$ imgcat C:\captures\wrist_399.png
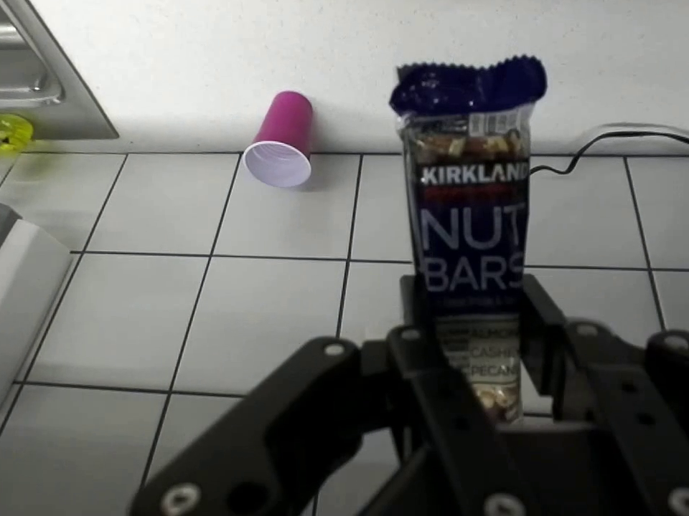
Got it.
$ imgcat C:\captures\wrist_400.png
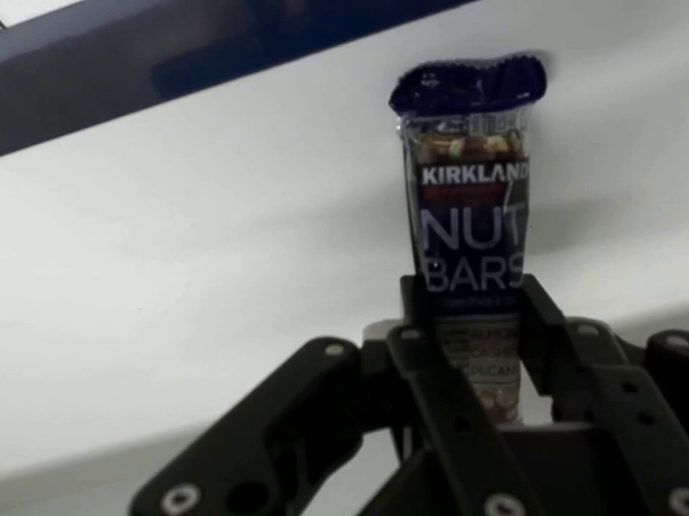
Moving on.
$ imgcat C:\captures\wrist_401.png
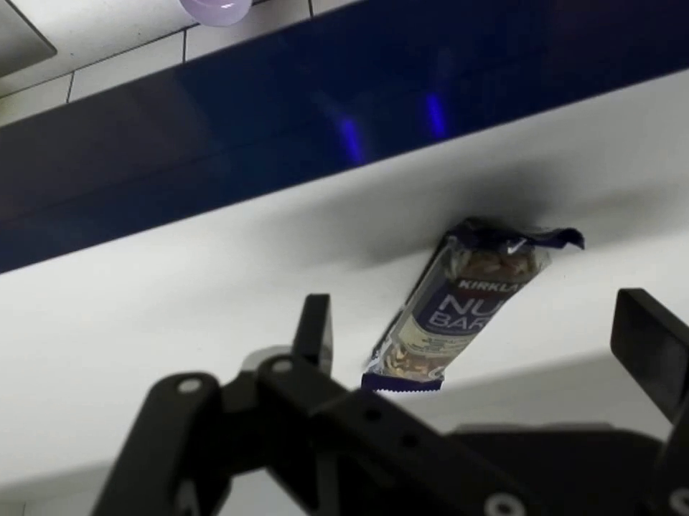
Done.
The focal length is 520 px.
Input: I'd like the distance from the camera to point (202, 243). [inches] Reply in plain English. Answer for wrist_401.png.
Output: Its depth is about 6.7 in.
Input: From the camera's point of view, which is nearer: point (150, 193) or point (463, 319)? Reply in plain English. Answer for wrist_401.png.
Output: Point (150, 193) is nearer the lens.
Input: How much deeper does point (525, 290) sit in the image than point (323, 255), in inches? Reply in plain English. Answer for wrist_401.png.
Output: Something like 1.8 in.
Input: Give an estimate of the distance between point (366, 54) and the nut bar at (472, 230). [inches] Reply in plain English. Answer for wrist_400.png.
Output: I get 2.2 in.
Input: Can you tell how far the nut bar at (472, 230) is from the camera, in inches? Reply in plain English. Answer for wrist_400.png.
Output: It's roughly 5.6 in from the lens.
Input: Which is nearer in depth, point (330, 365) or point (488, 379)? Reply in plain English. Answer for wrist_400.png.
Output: Point (330, 365).
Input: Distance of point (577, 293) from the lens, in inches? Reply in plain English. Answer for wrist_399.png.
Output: About 26.4 in from the camera.
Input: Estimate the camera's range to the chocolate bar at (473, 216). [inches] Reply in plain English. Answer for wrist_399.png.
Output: I'd say 5.6 in.
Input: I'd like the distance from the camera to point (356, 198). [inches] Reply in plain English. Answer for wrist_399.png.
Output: Depth: 31.5 in.
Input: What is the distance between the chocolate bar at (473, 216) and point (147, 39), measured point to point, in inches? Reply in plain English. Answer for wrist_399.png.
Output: Best guess: 27.5 in.
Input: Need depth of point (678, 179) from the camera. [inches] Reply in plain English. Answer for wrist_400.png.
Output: I'd say 7.8 in.
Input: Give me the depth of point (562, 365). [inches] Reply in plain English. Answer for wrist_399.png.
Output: 4.9 in, roughly.
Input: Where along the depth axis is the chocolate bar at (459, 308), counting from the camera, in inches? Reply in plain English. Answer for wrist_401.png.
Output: Approximately 7.8 in.
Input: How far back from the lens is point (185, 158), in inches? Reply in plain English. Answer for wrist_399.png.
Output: 35.0 in or so.
